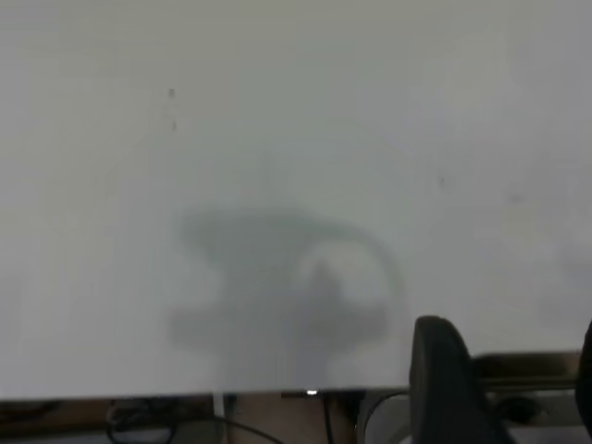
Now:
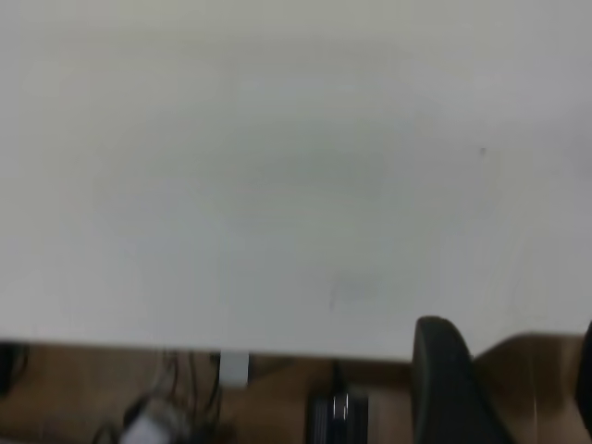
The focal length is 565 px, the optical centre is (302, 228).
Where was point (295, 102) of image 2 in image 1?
[241, 137]
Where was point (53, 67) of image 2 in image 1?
out of view
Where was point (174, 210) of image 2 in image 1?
[126, 266]
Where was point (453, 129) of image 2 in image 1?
[409, 157]
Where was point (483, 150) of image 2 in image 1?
[439, 179]
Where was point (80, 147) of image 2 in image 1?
[14, 204]
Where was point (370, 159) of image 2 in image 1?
[325, 197]
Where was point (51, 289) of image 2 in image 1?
[13, 357]
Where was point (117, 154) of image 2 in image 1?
[55, 209]
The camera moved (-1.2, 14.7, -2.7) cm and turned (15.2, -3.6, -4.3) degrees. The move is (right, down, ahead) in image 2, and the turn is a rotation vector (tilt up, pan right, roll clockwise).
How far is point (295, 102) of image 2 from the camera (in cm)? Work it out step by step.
Match in image 1: (241, 137)
Lens distortion: small
Without the rotation = (241, 137) rotated by (-15.2, 3.6, 4.3) degrees = (279, 285)
Parallax in y = 285 − 102 = 183 px
Pixels from centre = 285 − 228 = 57 px
Depth = (focal length × move down − pixels from centre × move ahead) / parallax = (565 × 14.7 − 57 × (-2.7)) / 183 = (8305.5 − (-153.9)) / 183 = 8459.4 / 183 = 46.2 cm
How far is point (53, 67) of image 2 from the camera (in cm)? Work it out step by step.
Match in image 1: out of view, so can't triangulate
Estimated depth ≈ 47.7 cm
